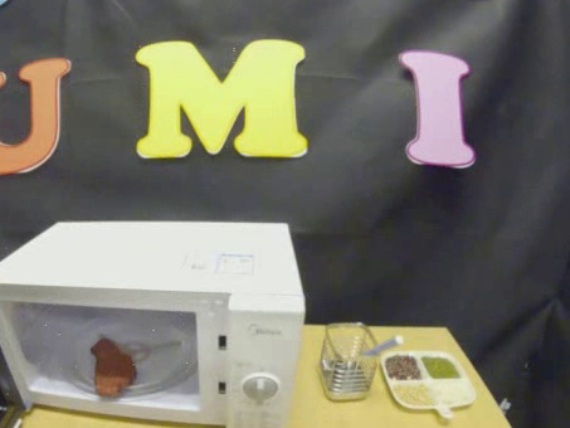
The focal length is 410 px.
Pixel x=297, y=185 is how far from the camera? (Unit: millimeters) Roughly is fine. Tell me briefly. Somewhere near 863 mm.
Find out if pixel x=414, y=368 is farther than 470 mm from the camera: yes
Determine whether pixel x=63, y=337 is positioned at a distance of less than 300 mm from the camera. no
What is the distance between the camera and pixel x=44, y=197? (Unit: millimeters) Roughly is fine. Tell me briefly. It's about 814 mm away.
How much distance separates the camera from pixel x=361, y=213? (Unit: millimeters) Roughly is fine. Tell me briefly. The camera is 870 mm from pixel x=361, y=213.
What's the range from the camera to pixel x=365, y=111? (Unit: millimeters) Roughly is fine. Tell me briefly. The depth is 840 mm.
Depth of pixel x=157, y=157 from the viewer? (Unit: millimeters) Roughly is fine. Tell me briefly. I'd say 842 mm.
